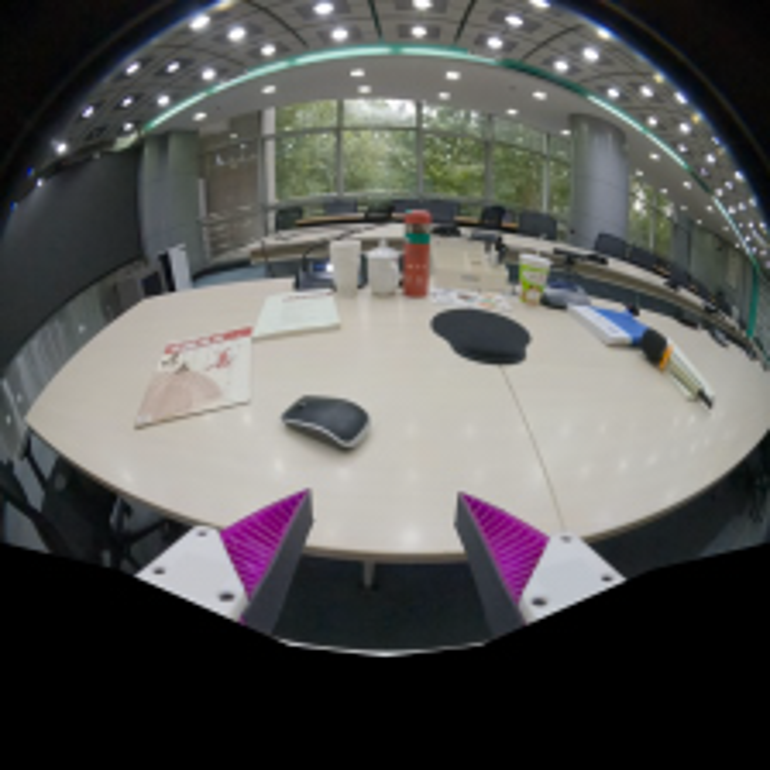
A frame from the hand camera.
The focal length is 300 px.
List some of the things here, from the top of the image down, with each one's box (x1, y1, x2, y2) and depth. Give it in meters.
black office chair: [364, 199, 395, 223], 2.631 m
black office chair: [323, 199, 358, 217], 3.927 m
black office chair: [275, 206, 302, 230], 4.119 m
black office chair: [478, 206, 505, 230], 2.753 m
red bottle: [402, 210, 433, 296], 0.642 m
black office chair: [516, 210, 557, 241], 2.783 m
black office chair: [595, 234, 629, 261], 2.676 m
white cup: [330, 241, 361, 296], 0.677 m
white ceramic mug: [368, 241, 399, 296], 0.692 m
green and white cup: [519, 254, 550, 306], 0.663 m
white notebook: [251, 289, 340, 340], 0.649 m
black mouse pad: [433, 309, 529, 364], 0.556 m
magazine: [134, 327, 251, 426], 0.462 m
black computer mouse: [282, 395, 371, 450], 0.337 m

